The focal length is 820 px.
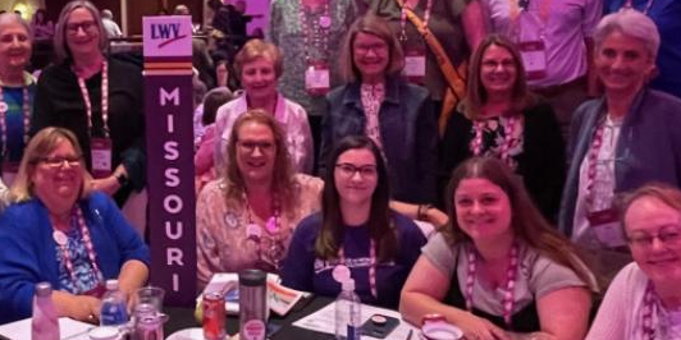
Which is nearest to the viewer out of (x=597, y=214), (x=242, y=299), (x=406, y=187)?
(x=242, y=299)

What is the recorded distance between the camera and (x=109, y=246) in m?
2.84

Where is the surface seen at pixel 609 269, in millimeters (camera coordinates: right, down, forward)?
(782, 287, 2487)

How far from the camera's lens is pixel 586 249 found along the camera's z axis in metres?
2.55

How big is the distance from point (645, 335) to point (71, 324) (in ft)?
4.81

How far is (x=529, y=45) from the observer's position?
3.42 meters

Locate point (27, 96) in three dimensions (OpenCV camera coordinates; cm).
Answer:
(-132, -31, 338)

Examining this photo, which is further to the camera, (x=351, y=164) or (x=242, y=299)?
(x=351, y=164)

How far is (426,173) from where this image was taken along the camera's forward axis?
3.39m

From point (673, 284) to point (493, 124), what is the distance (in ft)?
4.19

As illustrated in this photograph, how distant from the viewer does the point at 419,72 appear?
358cm

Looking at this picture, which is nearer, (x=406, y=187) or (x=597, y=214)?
(x=597, y=214)

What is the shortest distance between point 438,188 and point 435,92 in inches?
19.1

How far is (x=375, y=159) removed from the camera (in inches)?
109

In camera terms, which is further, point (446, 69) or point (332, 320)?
point (446, 69)

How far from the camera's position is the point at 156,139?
2.14m

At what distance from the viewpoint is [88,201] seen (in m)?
2.85

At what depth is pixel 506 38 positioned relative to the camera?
3095mm

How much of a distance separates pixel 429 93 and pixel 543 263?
1.25 meters

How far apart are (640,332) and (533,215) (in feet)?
1.60

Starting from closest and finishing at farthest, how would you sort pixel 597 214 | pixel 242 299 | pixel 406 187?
pixel 242 299 → pixel 597 214 → pixel 406 187

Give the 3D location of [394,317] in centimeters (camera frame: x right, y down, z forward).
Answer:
(16, 43, 243)

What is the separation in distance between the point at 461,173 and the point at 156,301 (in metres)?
0.93
